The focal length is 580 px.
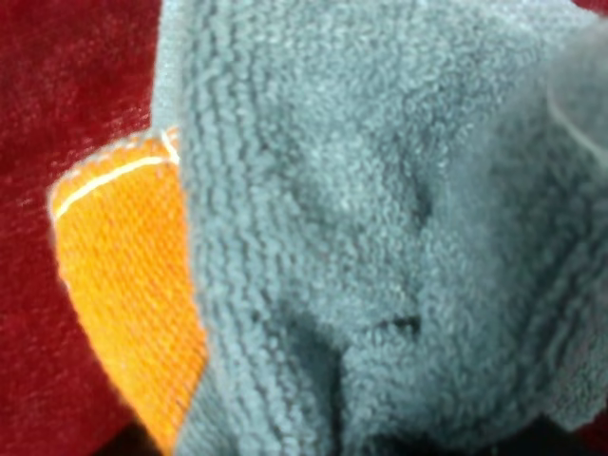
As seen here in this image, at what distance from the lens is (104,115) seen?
0.132 m

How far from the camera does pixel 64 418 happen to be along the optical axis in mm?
143

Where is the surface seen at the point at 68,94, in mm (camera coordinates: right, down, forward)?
(-53, -29, 131)

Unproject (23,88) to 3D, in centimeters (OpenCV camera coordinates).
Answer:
(-6.3, -3.0, 13.1)

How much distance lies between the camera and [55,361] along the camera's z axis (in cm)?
14.1

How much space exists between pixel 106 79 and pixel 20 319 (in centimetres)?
6.1

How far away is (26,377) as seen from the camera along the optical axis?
14.3 cm

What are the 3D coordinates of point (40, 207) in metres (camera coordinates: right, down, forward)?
(-0.061, -0.004, 0.135)

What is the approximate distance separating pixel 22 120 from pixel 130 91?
25 millimetres

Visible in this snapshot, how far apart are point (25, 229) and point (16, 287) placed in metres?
0.014

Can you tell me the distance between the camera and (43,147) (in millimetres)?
133

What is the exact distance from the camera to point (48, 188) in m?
0.134

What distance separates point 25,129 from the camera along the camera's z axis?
0.434 ft

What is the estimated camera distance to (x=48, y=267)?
137mm

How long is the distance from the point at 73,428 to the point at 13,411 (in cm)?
1.5

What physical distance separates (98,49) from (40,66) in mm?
14

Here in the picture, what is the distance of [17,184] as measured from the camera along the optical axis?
135 millimetres
